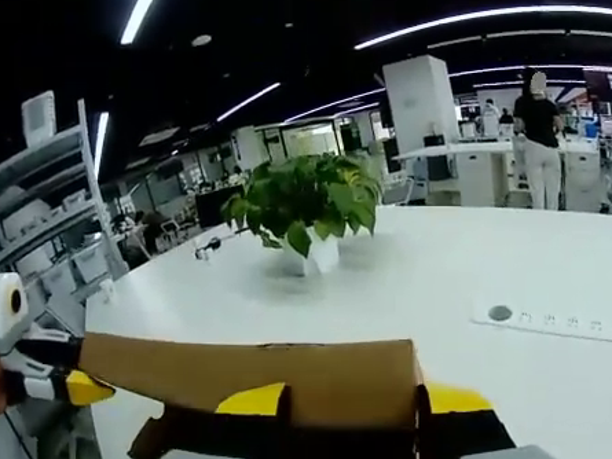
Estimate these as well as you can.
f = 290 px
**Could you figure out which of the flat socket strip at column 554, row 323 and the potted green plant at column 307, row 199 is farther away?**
the potted green plant

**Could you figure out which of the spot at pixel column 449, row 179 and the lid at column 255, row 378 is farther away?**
the spot at pixel column 449, row 179

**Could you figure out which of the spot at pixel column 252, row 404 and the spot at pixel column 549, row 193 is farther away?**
the spot at pixel column 549, row 193

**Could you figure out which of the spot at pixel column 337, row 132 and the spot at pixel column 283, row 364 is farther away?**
the spot at pixel column 337, row 132

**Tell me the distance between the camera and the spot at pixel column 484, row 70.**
approximately 14.6 feet

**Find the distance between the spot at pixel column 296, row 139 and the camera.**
approximately 20.1 feet

